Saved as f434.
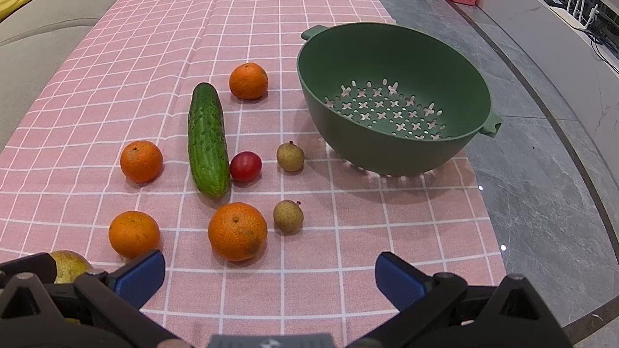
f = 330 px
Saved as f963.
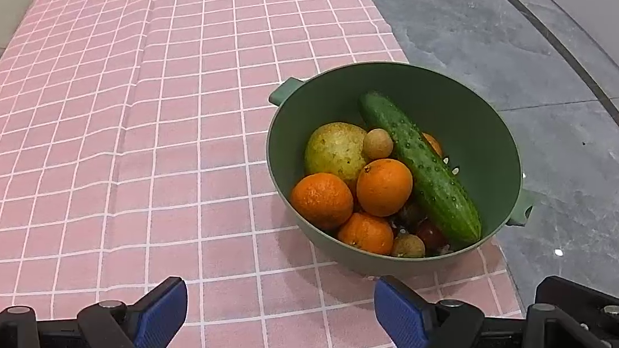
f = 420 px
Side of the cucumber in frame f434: left.
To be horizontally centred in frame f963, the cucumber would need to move left.
